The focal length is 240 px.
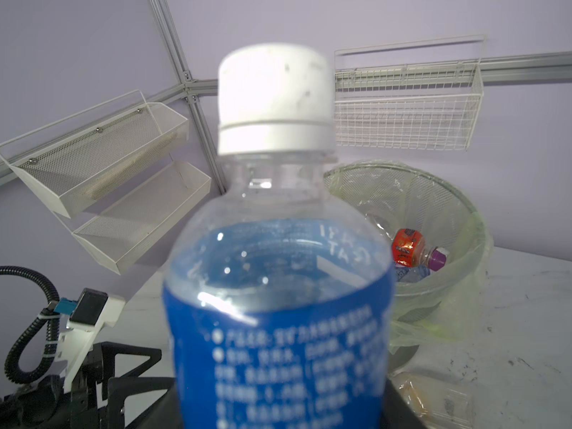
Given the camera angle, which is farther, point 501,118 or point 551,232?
point 551,232

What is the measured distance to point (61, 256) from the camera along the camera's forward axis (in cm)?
55.3

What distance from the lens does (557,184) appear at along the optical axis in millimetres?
502

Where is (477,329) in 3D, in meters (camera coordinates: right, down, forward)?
(0.376, 0.211, 0.490)

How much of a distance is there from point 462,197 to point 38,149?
0.786m

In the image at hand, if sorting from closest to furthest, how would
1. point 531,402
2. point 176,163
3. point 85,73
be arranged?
point 531,402 < point 85,73 < point 176,163

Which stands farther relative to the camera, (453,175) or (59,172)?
(453,175)

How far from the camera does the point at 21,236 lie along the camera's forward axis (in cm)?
48.7

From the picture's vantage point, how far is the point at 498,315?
503 mm

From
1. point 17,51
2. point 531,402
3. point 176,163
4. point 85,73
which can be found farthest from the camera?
point 176,163

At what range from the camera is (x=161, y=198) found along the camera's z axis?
714 millimetres

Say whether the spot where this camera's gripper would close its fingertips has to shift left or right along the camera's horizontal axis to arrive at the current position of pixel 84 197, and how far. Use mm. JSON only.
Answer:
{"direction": "left", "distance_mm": 391}

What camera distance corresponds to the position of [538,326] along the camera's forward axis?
0.478 metres

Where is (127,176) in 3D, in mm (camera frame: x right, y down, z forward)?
(-354, -81, 525)

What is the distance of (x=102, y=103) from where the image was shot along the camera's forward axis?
1.836 feet

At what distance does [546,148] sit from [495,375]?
0.409 metres

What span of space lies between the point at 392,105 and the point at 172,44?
24.93 inches

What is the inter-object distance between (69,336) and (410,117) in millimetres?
667

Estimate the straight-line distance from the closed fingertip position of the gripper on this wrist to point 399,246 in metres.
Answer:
0.330

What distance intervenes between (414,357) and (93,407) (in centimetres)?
49.8

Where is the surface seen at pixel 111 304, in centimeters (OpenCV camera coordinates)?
(-20.2, 9.7, 27.7)

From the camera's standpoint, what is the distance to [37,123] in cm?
48.0

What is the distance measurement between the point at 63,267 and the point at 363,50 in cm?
82.0

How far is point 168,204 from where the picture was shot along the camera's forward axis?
734 millimetres

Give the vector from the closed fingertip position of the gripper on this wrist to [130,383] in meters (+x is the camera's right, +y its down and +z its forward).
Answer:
(-0.160, 0.118, 0.158)

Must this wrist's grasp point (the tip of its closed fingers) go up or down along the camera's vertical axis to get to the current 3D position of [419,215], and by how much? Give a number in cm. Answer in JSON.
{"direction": "up", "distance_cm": 4.7}
